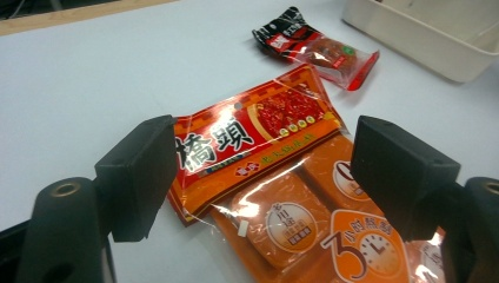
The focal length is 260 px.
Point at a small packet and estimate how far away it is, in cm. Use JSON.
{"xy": [293, 40], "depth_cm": 34.4}
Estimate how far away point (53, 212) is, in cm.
6.1
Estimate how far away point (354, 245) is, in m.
0.17
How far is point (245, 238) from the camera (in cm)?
16.9
